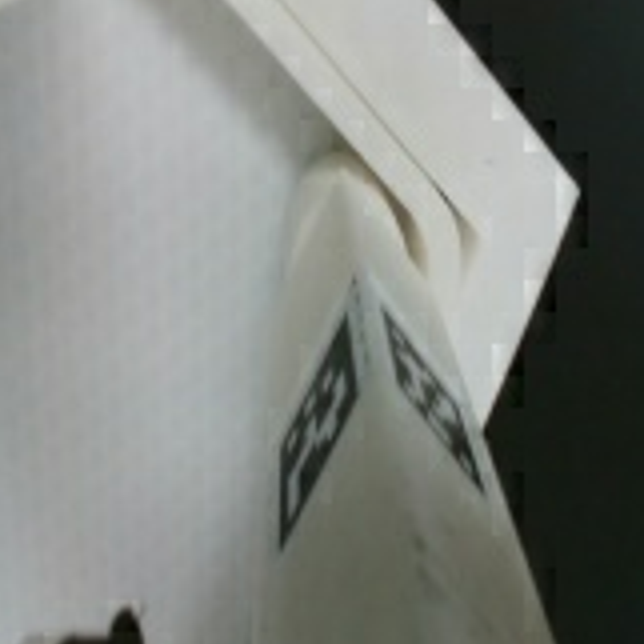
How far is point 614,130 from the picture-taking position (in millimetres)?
194

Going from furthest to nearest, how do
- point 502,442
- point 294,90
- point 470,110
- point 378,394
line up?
point 502,442
point 294,90
point 470,110
point 378,394

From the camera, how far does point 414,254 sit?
17.1cm

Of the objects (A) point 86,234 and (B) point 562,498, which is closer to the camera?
(A) point 86,234

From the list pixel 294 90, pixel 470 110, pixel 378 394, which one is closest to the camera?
pixel 378 394

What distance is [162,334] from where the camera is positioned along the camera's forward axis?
19.4 cm

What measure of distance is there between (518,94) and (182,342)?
0.363 feet

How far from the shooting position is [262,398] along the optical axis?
20.0 centimetres

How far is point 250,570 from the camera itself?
0.694 feet

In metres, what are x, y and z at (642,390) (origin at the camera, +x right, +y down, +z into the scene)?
(0.111, 0.013, 0.213)

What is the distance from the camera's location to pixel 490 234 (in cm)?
16.8

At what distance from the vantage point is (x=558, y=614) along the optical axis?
228 mm

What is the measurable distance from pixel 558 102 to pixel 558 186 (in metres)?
0.032

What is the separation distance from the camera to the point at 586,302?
0.205 metres

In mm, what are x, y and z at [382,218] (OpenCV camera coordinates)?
(15, -15, 158)

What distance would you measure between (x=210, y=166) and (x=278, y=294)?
1.14 inches

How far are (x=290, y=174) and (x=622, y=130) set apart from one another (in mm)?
105

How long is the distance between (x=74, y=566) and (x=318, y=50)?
123mm

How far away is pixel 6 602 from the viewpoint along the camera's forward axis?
0.207 m

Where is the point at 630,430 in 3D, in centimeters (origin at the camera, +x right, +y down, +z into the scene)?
(10.8, 2.1, 21.5)

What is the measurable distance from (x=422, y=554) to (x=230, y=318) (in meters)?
0.132

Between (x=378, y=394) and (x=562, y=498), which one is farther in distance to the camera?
(x=562, y=498)

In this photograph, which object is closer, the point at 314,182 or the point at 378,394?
the point at 378,394
